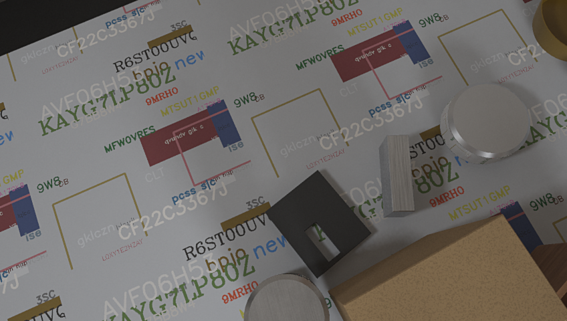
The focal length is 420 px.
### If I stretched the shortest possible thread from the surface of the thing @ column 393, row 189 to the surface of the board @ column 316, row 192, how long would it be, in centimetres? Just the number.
2.3

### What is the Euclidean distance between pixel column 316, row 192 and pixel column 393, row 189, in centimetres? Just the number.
8.4

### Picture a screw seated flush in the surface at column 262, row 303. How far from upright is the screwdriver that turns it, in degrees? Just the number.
0

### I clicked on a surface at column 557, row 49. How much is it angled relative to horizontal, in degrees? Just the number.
78

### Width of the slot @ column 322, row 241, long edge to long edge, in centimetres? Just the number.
1.6

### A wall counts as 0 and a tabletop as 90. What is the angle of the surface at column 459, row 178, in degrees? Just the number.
90

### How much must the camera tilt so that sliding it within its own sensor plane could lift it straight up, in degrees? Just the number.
75

